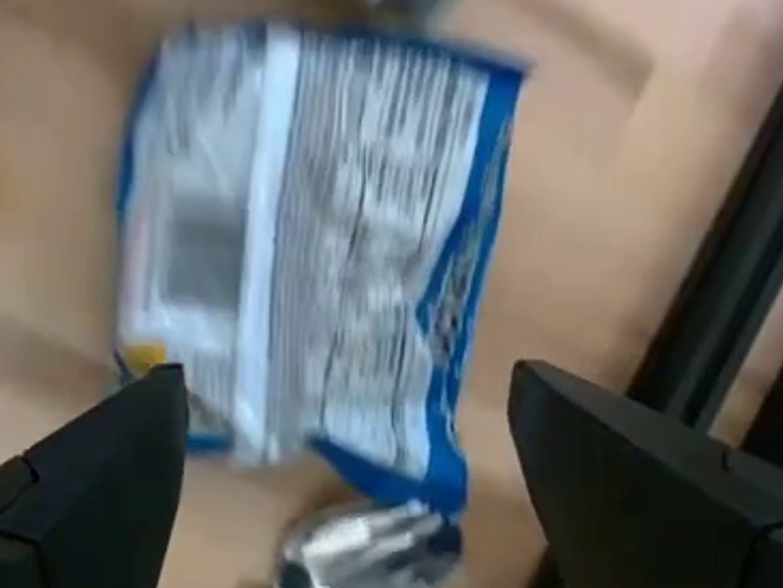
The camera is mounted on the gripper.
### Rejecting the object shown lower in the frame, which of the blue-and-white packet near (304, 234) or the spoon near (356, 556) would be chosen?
the blue-and-white packet

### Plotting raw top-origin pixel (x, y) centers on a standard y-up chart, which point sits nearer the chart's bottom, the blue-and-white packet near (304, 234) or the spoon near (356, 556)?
the blue-and-white packet

